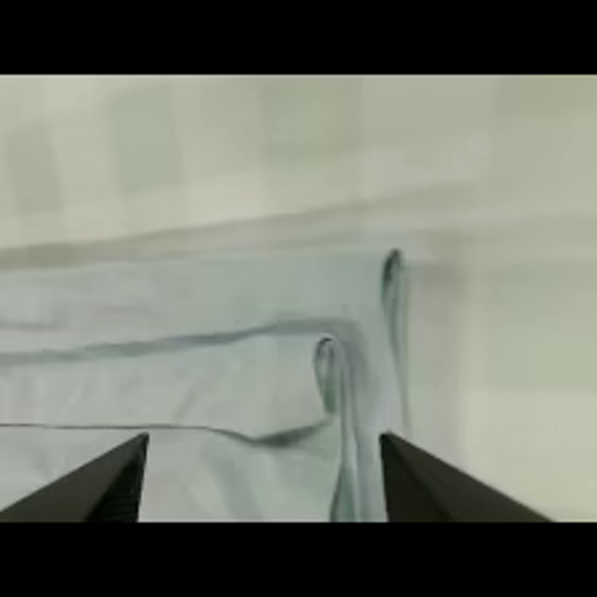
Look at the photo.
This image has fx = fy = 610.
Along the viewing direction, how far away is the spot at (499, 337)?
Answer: 7.8 in
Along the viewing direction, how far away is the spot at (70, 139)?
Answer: 11.8 in
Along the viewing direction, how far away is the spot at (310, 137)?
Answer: 8.8 in
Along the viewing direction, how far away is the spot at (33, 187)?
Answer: 12.8 in
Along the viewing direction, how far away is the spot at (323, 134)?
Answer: 8.7 in
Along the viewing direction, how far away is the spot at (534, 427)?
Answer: 7.9 in
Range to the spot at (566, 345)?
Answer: 7.3 in
